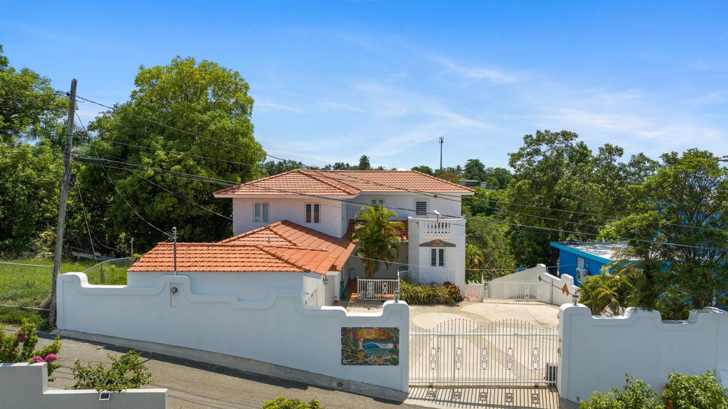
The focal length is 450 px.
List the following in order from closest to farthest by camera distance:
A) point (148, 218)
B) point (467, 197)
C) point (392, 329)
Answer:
point (392, 329), point (148, 218), point (467, 197)

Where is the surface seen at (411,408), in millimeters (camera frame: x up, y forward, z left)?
(-4949, 10992, -1141)

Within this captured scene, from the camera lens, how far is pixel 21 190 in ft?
72.6

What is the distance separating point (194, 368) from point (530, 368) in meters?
9.27

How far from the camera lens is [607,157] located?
33562mm

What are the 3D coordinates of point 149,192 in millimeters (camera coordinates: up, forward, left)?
(629, 23406, 11063)

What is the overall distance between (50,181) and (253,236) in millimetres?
13775

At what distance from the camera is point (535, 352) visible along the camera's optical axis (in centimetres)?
1382

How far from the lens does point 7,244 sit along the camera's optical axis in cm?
2230

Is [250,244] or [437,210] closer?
[250,244]

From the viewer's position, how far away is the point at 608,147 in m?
33.4

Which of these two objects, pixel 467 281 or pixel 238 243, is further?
pixel 467 281

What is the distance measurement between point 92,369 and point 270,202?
1357cm

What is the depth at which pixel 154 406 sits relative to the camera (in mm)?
8523

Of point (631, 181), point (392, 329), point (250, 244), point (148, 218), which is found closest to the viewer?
point (392, 329)

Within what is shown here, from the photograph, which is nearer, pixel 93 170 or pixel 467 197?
pixel 93 170

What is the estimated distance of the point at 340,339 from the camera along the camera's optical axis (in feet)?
39.1

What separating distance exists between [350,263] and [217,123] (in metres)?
10.6

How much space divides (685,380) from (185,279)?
11.8 meters

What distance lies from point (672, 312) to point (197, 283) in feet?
43.0

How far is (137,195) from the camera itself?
23516 mm

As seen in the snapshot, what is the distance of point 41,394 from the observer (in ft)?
28.3

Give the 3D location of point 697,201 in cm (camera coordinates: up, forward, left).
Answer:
(9, 1171, -861)
